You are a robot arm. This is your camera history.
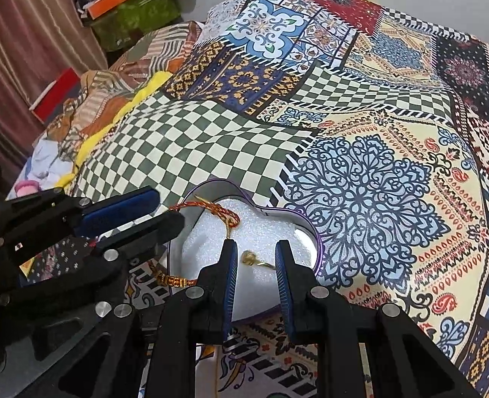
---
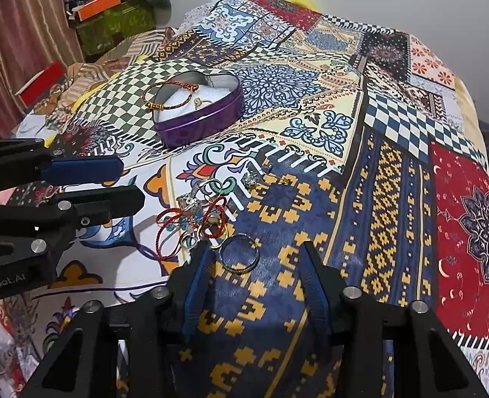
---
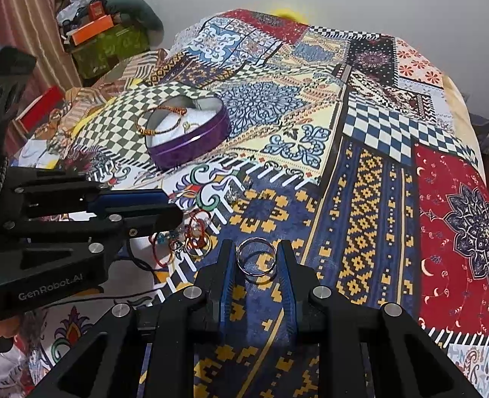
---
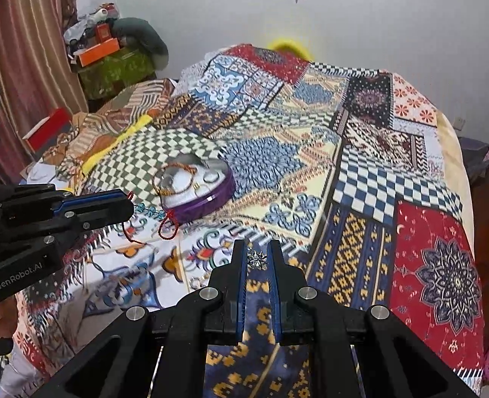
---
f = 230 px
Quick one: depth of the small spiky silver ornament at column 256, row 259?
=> 21.4cm
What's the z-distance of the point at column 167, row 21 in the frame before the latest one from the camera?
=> 124.1cm
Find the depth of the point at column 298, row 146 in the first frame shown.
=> 19.2cm
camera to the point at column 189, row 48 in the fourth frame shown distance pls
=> 137.4cm
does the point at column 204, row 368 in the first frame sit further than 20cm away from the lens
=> No
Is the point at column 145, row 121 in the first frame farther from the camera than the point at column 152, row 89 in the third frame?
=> No
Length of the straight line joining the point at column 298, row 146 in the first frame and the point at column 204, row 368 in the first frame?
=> 18.6cm
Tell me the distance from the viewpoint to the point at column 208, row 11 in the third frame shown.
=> 113.3cm
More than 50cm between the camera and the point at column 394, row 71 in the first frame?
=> No
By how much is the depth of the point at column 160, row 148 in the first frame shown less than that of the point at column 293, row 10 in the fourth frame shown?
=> 75.4cm
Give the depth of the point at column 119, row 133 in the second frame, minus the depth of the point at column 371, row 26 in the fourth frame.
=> -62.0cm
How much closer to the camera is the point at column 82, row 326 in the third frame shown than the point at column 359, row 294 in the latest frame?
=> 8.3cm
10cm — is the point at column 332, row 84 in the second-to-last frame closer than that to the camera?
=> No
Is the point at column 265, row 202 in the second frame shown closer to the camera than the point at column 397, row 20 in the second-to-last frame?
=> Yes
